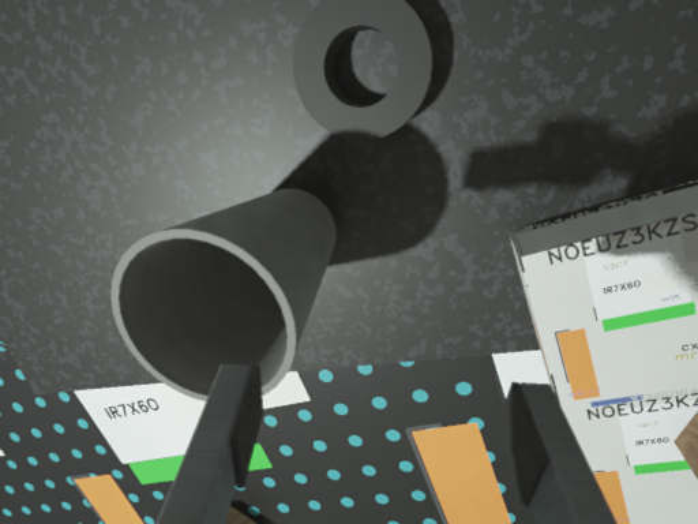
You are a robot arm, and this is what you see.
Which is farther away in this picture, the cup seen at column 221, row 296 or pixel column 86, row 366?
pixel column 86, row 366
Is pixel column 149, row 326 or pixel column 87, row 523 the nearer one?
pixel column 149, row 326
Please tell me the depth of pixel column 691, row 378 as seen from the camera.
7.5 in
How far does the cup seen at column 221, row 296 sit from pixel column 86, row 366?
7.2 in
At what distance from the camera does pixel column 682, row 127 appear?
7.3 in
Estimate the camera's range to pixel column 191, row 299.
7.5 in
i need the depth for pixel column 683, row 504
8.5 in
